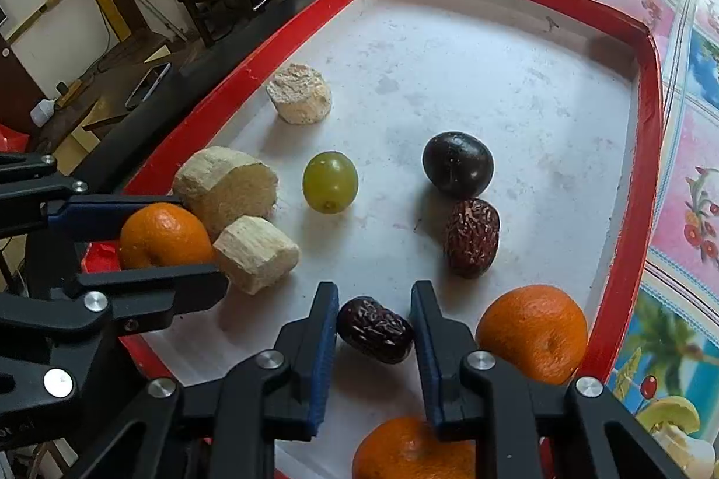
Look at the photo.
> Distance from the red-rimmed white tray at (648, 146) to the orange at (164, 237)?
Roughly 20.0cm in a straight line.
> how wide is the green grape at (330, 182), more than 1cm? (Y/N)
Y
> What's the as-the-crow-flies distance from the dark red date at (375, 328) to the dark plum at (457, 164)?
The distance is about 6.8cm.
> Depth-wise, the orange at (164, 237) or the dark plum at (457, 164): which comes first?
The orange, I think.
